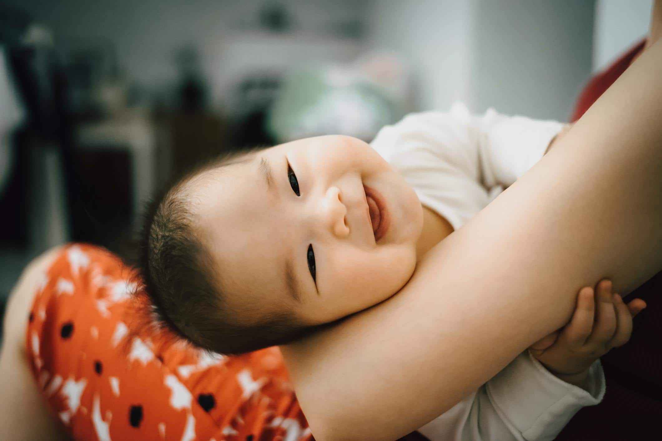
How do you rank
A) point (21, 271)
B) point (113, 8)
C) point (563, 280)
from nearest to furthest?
point (563, 280) < point (21, 271) < point (113, 8)

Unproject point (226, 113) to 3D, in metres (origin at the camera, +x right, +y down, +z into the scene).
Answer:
(-0.83, -0.85, 3.47)

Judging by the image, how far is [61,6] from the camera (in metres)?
3.44

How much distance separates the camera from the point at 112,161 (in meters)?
2.85

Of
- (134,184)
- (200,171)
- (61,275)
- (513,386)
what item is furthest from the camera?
(134,184)

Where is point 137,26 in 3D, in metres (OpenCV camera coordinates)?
(-1.60, -1.60, 3.62)

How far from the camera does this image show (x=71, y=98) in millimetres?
3102

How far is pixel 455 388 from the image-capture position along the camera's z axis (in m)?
0.44

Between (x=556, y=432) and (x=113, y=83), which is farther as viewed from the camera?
(x=113, y=83)

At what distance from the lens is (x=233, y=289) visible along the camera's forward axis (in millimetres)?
569

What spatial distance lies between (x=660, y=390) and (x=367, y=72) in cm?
265

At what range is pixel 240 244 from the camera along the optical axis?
0.57m

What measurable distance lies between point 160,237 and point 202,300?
116mm

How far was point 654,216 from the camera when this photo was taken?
1.29 feet

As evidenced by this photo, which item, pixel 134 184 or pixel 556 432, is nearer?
pixel 556 432

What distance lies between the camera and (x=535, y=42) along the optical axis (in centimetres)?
234

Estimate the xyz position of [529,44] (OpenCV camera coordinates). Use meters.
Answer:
(1.07, -0.94, 2.35)

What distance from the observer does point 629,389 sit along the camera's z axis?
1.61ft

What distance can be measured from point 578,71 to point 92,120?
3.01 m

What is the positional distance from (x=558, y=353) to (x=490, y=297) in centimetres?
12

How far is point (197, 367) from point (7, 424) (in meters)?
0.36

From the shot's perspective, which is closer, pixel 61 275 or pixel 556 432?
pixel 556 432

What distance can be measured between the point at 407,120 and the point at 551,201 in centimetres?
49
